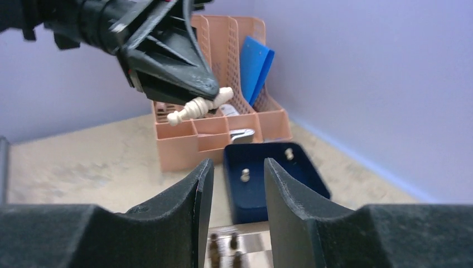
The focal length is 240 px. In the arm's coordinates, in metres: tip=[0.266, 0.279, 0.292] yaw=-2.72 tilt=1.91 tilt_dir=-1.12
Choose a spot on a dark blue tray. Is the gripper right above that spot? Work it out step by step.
Dark blue tray: pixel (244, 156)
Spot straight below the gripper: below the image
Gap right in the image ≈ 0.026 m
Gap up in the image ≈ 0.347 m
Image right, in the arm's axes = (cos(yaw), sin(yaw)) = (cos(-2.72), sin(-2.72)) = (-0.912, -0.409)
Image up, in the arm's axes = (-sin(yaw), cos(yaw)) = (0.409, -0.912)
Move = gap right × image right + gap up × image up = 0.026 × (-0.912, -0.409) + 0.347 × (0.409, -0.912) = (0.118, -0.327) m
New position = tip + move = (0.266, 0.279) + (0.118, -0.327) = (0.384, -0.048) m
Length of the move = √(0.118² + (-0.327)²) = 0.348 m
Lined up (within 0.02 m)? 0.348 ≥ 0.02, so no
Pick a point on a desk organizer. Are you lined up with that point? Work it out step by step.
Desk organizer: pixel (192, 142)
Spot straight below the gripper: below the image
Gap right in the image ≈ -0.088 m
Gap up in the image ≈ 0.317 m
Image right, in the arm's axes = (cos(yaw), sin(yaw)) = (cos(-2.72), sin(-2.72)) = (-0.912, -0.409)
Image up, in the arm's axes = (-sin(yaw), cos(yaw)) = (0.409, -0.912)
Move = gap right × image right + gap up × image up = -0.088 × (-0.912, -0.409) + 0.317 × (0.409, -0.912) = (0.210, -0.253) m
New position = tip + move = (0.266, 0.279) + (0.210, -0.253) = (0.476, 0.026) m
Length of the move = √(0.210² + (-0.253)²) = 0.329 m
Lined up (within 0.02 m)? 0.329 ≥ 0.02, so no
